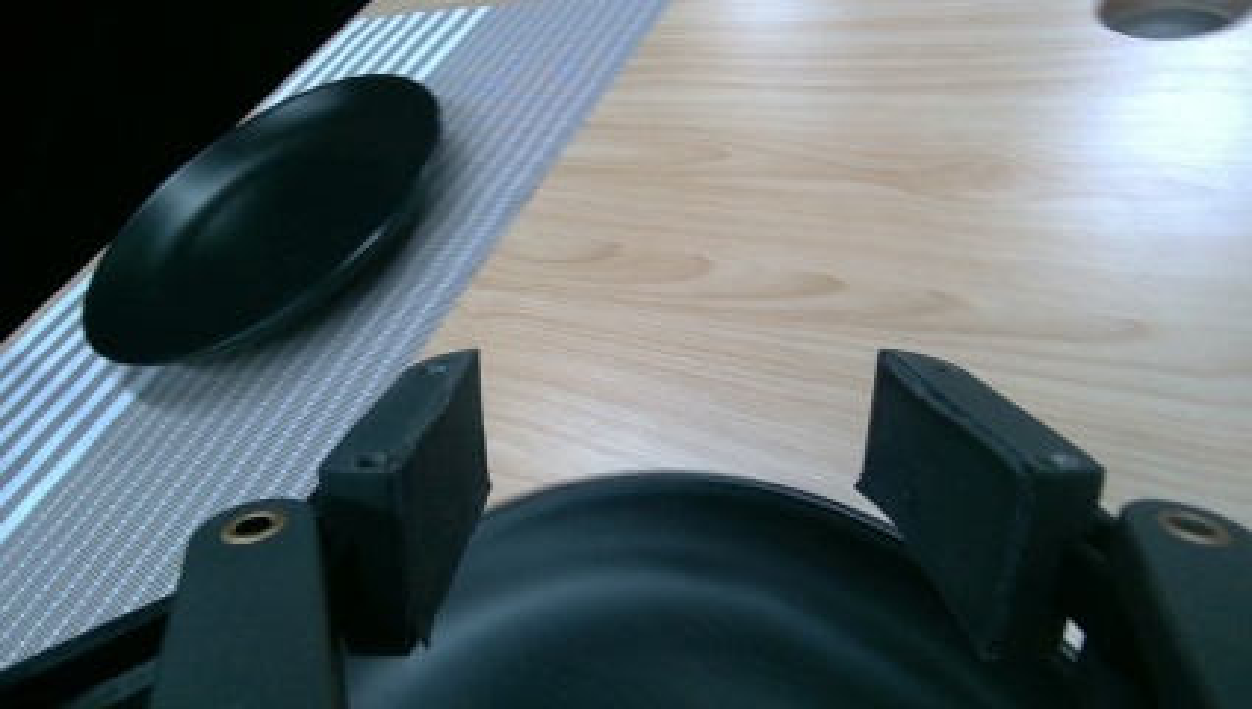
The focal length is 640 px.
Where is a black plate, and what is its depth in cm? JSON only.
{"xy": [270, 217], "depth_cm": 36.0}
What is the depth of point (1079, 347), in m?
0.181
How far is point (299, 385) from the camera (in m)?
0.277
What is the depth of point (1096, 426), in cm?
16.7
